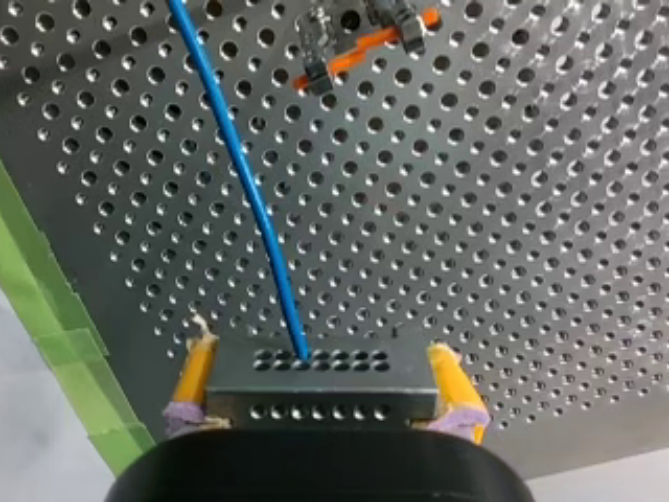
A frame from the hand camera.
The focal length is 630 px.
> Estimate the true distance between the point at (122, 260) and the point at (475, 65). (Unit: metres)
Roughly 0.230 metres.
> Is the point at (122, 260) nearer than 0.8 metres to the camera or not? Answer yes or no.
yes
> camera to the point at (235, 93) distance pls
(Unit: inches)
13.0 inches, roughly.
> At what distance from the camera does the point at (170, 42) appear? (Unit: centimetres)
Maybe 31.6 centimetres.
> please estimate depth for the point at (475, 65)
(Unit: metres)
Somewhere near 0.329 metres.
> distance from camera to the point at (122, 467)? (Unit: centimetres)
Somewhere near 47.2 centimetres.
